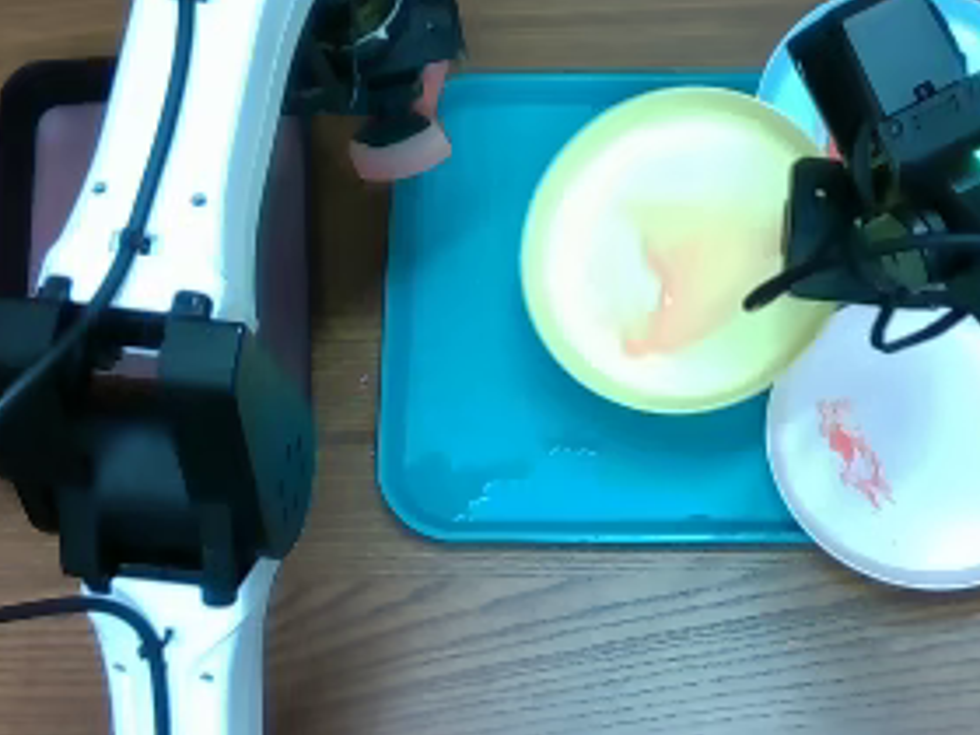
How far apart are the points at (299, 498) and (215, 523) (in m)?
0.043
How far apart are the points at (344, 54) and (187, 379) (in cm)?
26.9
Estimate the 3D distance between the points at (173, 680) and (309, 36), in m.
0.297
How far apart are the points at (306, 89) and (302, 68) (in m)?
0.011
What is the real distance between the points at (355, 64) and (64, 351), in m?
0.236
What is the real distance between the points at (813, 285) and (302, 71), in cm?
26.3
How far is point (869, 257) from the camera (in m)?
0.710
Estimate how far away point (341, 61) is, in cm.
75.0
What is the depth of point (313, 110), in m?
0.775
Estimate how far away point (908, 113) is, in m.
0.630
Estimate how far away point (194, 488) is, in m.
0.557
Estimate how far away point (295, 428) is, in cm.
59.5
